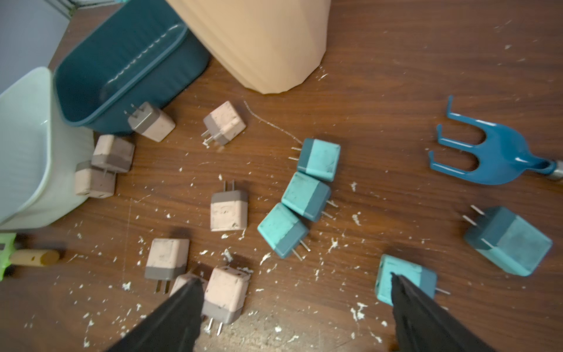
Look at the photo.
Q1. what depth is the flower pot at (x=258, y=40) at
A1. 8.1 inches.

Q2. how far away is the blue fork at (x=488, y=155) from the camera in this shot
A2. 8.5 inches.

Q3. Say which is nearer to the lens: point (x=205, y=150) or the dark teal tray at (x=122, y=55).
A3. Point (x=205, y=150).

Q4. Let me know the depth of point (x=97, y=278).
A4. 11.5 inches.

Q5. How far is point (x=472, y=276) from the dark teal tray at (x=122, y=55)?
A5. 24.6 inches.

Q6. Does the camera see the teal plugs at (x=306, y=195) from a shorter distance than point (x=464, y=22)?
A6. Yes.

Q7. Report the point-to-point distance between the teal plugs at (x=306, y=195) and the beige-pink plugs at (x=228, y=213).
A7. 3.9 inches.

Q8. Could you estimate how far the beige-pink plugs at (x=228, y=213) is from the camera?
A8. 9.6 inches.

